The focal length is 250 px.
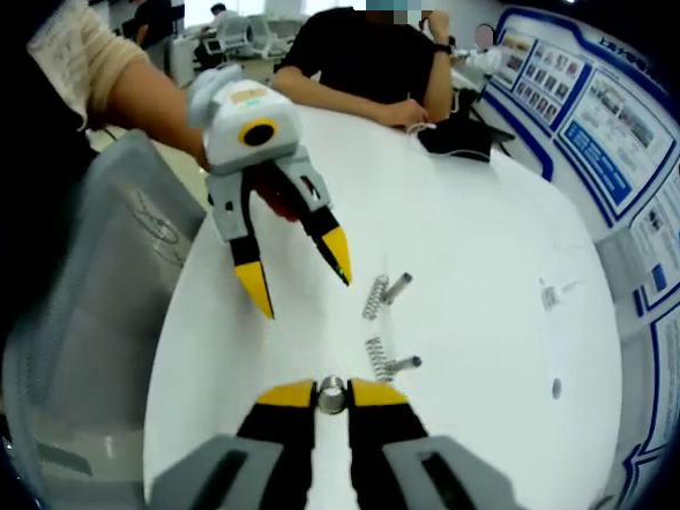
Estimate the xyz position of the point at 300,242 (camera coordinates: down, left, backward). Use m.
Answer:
(-0.015, 0.048, -0.298)

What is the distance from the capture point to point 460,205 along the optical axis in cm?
40.3

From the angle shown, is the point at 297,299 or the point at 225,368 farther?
the point at 297,299

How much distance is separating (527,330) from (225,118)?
1.500ft

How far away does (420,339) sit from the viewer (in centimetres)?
25.9

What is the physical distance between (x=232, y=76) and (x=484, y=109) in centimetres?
424.7

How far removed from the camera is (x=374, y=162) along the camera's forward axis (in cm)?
41.9

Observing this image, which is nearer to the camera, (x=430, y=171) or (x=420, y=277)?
(x=420, y=277)

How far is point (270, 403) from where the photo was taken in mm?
74

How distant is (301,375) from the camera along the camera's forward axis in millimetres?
217

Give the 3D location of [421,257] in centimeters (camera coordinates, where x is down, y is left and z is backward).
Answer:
(0.3, -11.2, -32.0)

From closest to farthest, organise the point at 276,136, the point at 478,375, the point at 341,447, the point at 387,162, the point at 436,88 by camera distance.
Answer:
the point at 276,136 → the point at 341,447 → the point at 478,375 → the point at 387,162 → the point at 436,88

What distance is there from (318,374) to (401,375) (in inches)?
3.53

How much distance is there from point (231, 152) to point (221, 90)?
51 millimetres

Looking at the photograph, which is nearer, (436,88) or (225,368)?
(225,368)

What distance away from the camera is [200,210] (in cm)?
29.2

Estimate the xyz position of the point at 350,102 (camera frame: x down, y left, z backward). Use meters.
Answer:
(-0.364, -0.027, -0.497)

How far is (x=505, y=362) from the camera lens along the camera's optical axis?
10.14 inches

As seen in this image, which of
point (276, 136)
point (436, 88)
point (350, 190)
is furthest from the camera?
point (436, 88)

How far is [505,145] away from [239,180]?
3.540m

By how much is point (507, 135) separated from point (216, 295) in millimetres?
656

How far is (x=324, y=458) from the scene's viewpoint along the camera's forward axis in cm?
17.4

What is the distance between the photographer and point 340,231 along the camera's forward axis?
0.660ft
